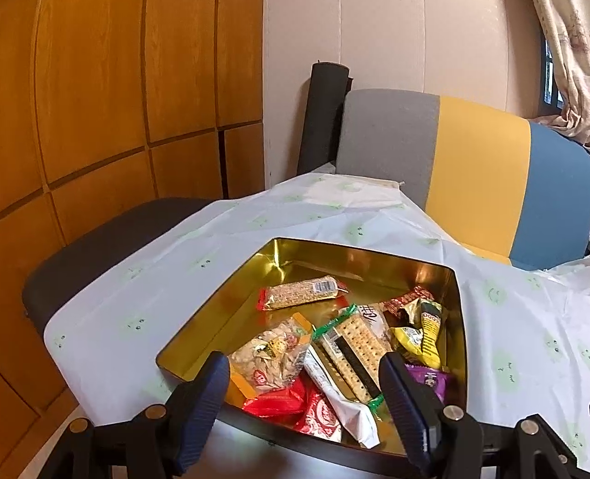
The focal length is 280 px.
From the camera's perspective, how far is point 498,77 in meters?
0.874

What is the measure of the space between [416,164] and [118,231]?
39.22 inches

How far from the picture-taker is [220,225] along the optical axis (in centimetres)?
60.6

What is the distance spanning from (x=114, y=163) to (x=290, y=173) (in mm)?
993

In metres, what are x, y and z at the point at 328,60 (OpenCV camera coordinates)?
(0.156, -0.897, 1.194)

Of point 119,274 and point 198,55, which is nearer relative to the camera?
point 119,274

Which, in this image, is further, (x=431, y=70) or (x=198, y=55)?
(x=431, y=70)

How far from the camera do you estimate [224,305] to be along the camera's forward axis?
334 millimetres

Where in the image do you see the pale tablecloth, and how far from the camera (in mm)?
(540, 326), 303 mm

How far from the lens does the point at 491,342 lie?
287 mm

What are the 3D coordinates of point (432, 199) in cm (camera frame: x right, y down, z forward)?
(50.9, -16.3, 96.4)

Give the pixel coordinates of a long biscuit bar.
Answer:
(303,292)

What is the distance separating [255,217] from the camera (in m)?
0.638

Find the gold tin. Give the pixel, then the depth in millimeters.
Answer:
(236, 299), 361 millimeters

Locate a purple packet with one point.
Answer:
(430,379)

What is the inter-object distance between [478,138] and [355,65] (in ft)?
2.212

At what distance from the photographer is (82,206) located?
0.648 m

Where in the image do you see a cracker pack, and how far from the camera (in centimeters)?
[358, 349], 25.1 centimeters

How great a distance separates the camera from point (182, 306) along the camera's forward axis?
373 millimetres

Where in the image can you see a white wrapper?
(342, 409)

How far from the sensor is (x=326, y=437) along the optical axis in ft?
0.605

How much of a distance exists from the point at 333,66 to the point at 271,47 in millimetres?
429
